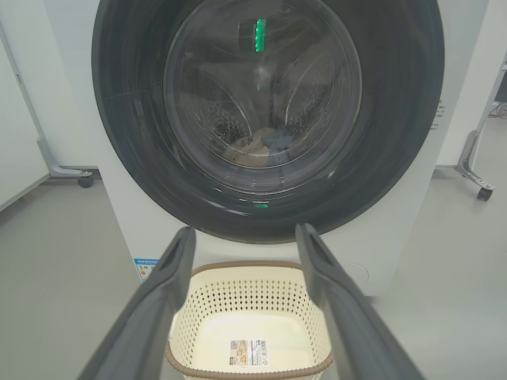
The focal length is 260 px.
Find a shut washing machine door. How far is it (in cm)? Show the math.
Pixel: (129, 106)
Opposite edges: (102, 121), (431, 121)
Size in pixels = 431 - 102 = 329 px
Physical size: about 48.8 cm
Depth = focal length * physical size / size in pixels = 260 * 48.8 / 329 = 38.6 cm
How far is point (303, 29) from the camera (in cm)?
35.6
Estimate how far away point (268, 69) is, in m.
0.414
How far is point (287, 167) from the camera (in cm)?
47.6
